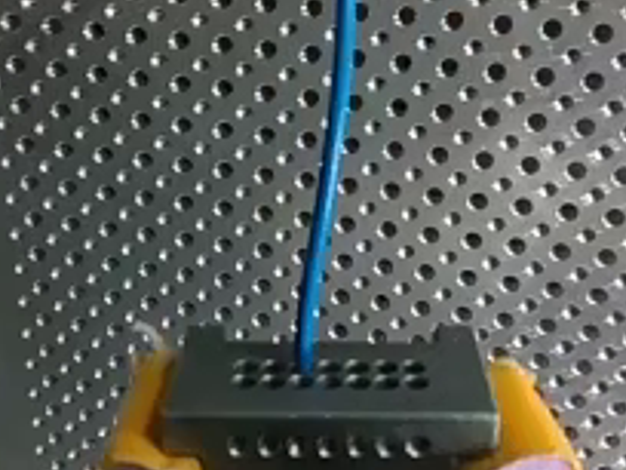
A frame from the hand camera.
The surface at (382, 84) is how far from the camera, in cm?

40.8 cm, roughly.

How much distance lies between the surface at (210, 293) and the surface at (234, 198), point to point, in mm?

Approximately 58 mm.

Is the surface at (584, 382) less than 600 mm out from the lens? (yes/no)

Yes

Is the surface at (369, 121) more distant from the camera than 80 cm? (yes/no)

No

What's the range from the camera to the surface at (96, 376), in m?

It's 0.509 m away.

